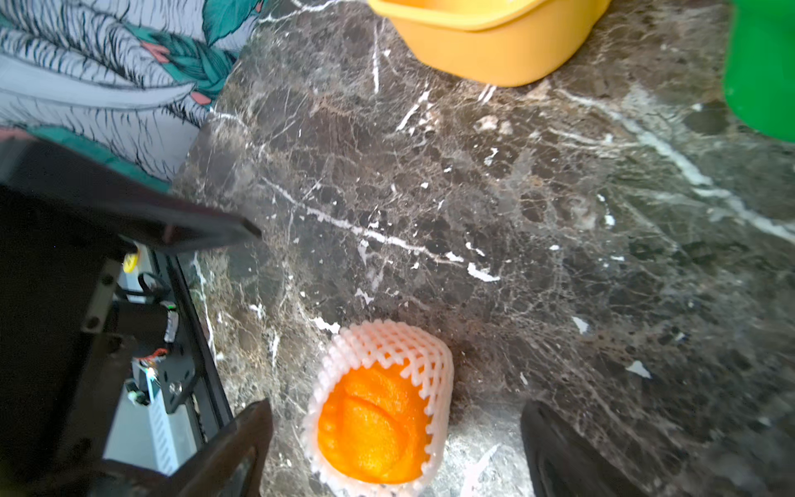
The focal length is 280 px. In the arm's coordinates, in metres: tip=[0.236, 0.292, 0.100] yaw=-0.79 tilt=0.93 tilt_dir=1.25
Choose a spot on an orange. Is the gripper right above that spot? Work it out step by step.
Orange: at (374, 439)
Going straight down, the gripper lands at: (457, 395)
Offset right in the picture ≈ -0.027 m
Offset up in the picture ≈ -0.016 m
Picture right, in the arm's axes = (cos(yaw), sin(yaw)) = (cos(-0.79), sin(-0.79)) = (0.704, -0.710)
Picture up, in the arm's axes = (-sin(yaw), cos(yaw)) = (0.710, 0.704)
Move = offset right · picture right + offset up · picture up = -0.027 · (0.704, -0.710) + (-0.016) · (0.710, 0.704) = (-0.030, 0.008) m
Target = tip + move = (0.236, 0.292) + (-0.030, 0.008) = (0.206, 0.300) m
Length of the move = √((-0.030)² + 0.008²) = 0.031 m
Lined up (within 0.02 m)? 0.031 ≥ 0.02, so no
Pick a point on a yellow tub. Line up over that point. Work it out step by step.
Yellow tub: at (498, 42)
Going straight down, the gripper lands at: (457, 395)
Offset right in the picture ≈ 0.047 m
Offset up in the picture ≈ 0.172 m
Picture right, in the arm's axes = (cos(yaw), sin(yaw)) = (cos(-0.79), sin(-0.79)) = (0.704, -0.710)
Picture up, in the arm's axes = (-sin(yaw), cos(yaw)) = (0.710, 0.704)
Move = offset right · picture right + offset up · picture up = 0.047 · (0.704, -0.710) + 0.172 · (0.710, 0.704) = (0.155, 0.088) m
Target = tip + move = (0.236, 0.292) + (0.155, 0.088) = (0.391, 0.380) m
Length of the move = √(0.155² + 0.088²) = 0.178 m
Lined up already (within 0.02 m)? 0.178 ≥ 0.02, so no
